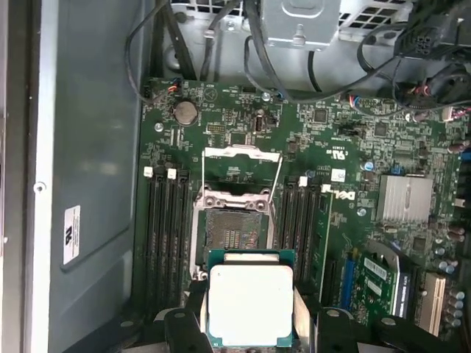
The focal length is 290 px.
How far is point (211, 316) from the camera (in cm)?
14.2
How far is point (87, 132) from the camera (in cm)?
17.1
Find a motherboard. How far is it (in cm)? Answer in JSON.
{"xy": [246, 168], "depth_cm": 27.3}
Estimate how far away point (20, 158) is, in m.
0.118
